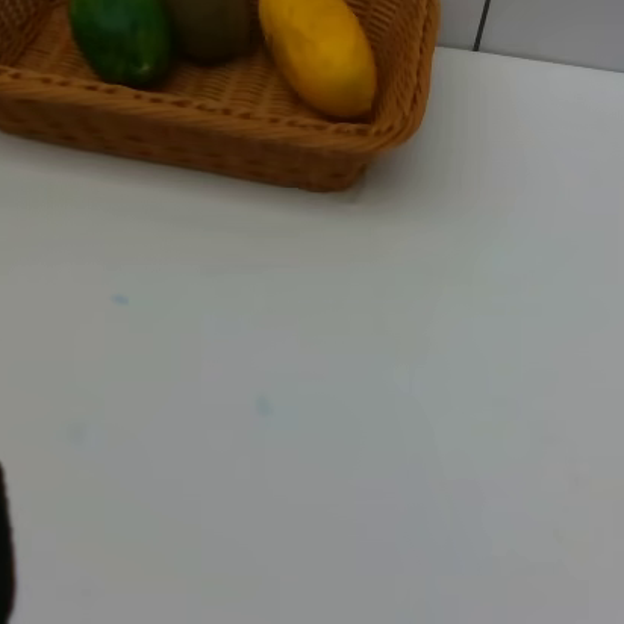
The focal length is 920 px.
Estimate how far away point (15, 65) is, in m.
0.620
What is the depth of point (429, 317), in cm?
50.5
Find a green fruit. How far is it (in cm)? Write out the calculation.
Position in the image: (118, 18)
Opposite edges: (80, 48), (164, 10)
Span in pixels = √((164 − 80)² + (48 − 10)²) = 92 px
Physical span ≈ 5.9 cm
Depth = focal length × physical span / span in pixels = 920 × 5.9 / 92 = 59.0 cm
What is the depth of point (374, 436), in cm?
45.0
